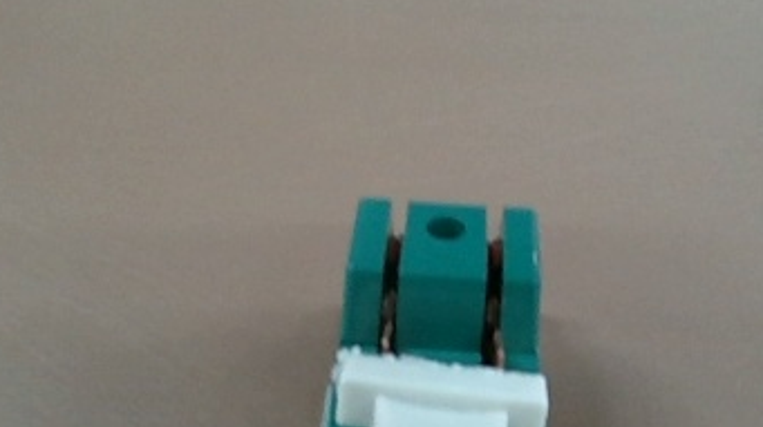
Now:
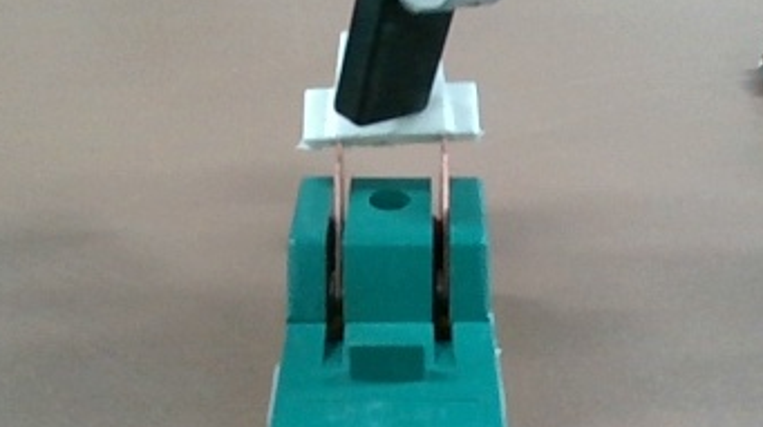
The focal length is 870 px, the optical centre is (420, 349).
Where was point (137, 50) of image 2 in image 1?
[190, 31]
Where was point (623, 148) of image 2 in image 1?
[670, 164]
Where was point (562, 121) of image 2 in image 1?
[610, 132]
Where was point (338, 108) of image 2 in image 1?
moved
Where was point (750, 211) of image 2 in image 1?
out of view
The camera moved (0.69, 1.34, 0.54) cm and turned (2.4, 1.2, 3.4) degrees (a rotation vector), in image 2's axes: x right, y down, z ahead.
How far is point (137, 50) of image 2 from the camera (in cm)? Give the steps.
Same point in image 1: (190, 31)
Lens distortion: small
Corrected for the turn = (190, 31) rotated by (-2.4, -1.2, -3.4) degrees = (156, 84)
Parallax in y = 84 - 50 = 34 px
Pixels from centre = 84 - 349 = -265 px
Depth = (focal length * move down - pixels from centre * move ahead) / parallax = (870 * 1.34 - (-265) * 0.54) / 34 = (1165.8 - (-143.1)) / 34 = 1308.9 / 34 = 38.5 cm
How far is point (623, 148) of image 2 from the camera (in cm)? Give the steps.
Same point in image 1: (670, 164)
Lens distortion: small
Corrected for the turn = (670, 164) rotated by (-2.4, -1.2, -3.4) degrees = (638, 189)
Parallax in y = 189 - 148 = 41 px
Pixels from centre = 189 - 349 = -160 px
Depth = (focal length * move down - pixels from centre * move ahead) / parallax = (870 * 1.34 - (-160) * 0.54) / 41 = (1165.8 - (-86.4)) / 41 = 1252.2 / 41 = 30.5 cm
